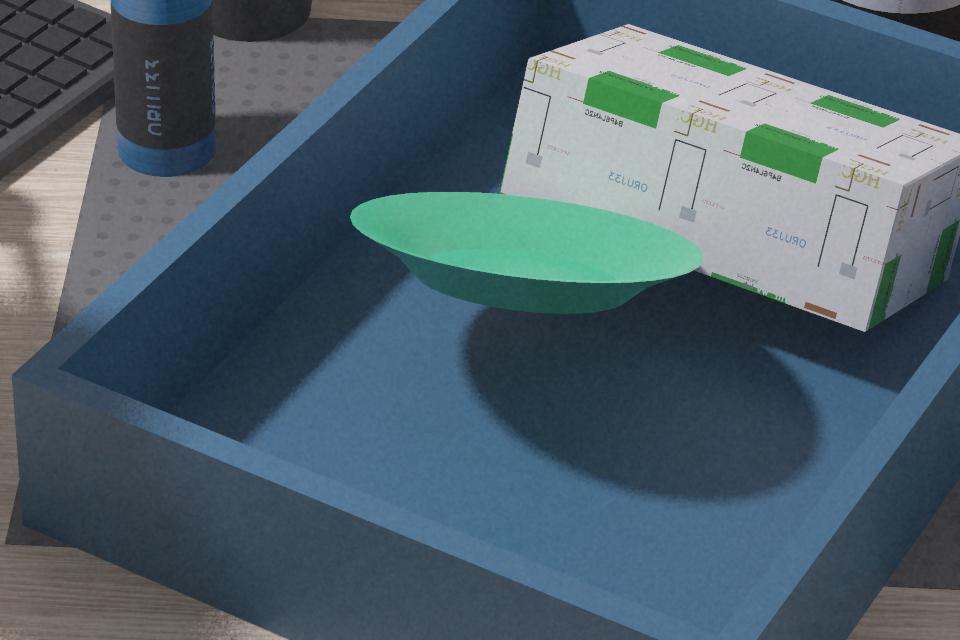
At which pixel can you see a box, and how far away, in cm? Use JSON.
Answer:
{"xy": [744, 170], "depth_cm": 132.4}

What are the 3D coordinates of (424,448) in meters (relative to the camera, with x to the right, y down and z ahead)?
(-0.022, 0.051, 1.304)

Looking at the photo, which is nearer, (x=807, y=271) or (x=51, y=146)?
(x=807, y=271)

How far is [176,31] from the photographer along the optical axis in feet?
4.602

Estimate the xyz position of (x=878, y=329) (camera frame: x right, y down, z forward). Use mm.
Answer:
(167, 4, 1373)

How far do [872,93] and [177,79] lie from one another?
30.5cm

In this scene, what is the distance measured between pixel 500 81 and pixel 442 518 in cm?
29.7

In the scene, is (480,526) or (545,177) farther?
(545,177)

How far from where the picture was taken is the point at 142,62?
4.633ft

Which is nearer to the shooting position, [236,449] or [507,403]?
[236,449]

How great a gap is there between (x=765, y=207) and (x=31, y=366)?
1.007 feet

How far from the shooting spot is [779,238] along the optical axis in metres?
1.324

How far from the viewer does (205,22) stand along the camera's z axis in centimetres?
141.2

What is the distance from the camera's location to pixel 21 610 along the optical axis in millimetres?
1229

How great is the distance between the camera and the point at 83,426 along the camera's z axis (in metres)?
1.214

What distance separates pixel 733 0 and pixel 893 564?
31.0 cm

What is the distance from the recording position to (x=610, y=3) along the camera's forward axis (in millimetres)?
1487

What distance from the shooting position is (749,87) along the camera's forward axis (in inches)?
54.51
